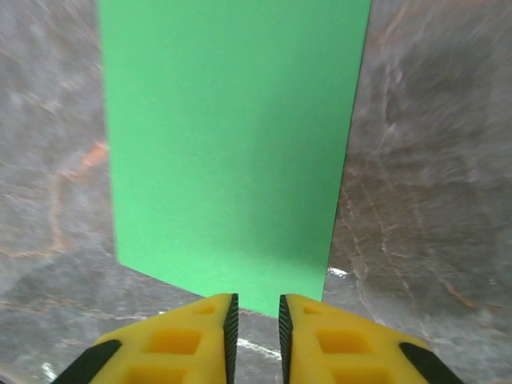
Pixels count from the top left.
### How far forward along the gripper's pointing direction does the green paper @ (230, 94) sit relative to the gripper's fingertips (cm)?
roughly 3.8 centimeters

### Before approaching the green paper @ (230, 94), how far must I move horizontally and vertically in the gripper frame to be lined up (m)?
left: 0.010 meters, up: 0.056 meters

